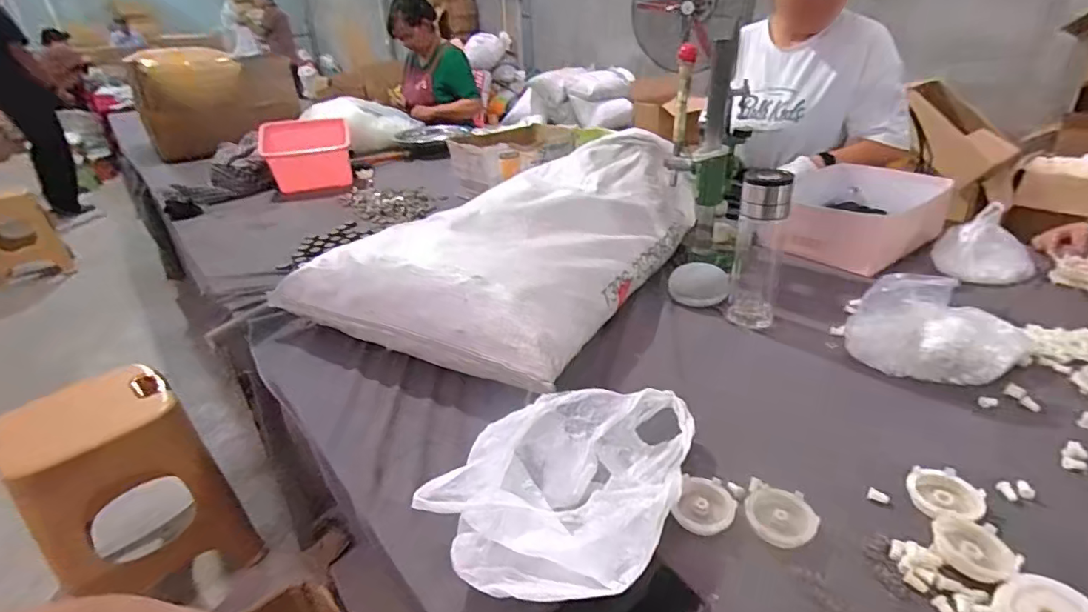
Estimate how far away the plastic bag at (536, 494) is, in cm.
51.7
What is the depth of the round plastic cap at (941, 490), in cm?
50.0
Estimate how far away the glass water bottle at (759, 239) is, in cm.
79.4
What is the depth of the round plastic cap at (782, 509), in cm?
49.6
